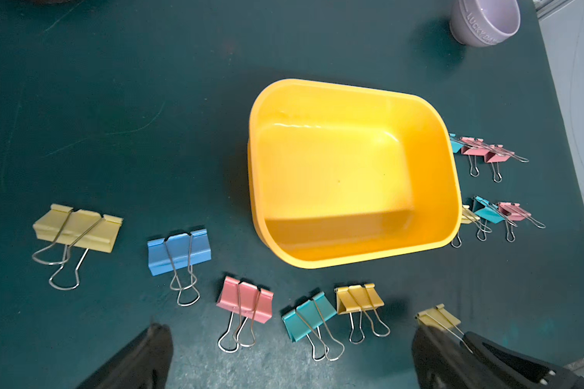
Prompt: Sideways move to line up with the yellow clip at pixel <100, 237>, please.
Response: Left by 6.1 inches

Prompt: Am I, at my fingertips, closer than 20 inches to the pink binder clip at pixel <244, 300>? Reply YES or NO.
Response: YES

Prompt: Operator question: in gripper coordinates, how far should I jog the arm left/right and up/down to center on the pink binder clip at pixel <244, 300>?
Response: Left by 1.8 inches, then down by 4.2 inches

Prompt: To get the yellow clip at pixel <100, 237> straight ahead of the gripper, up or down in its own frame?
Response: Down

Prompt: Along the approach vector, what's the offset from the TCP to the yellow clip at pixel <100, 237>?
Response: 4.3 inches

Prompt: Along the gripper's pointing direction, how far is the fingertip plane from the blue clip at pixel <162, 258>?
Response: 4.5 inches

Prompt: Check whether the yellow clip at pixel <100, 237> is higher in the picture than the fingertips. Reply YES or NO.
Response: YES

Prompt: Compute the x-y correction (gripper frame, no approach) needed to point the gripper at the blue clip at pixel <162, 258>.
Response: Left by 4.5 inches, then down by 2.4 inches

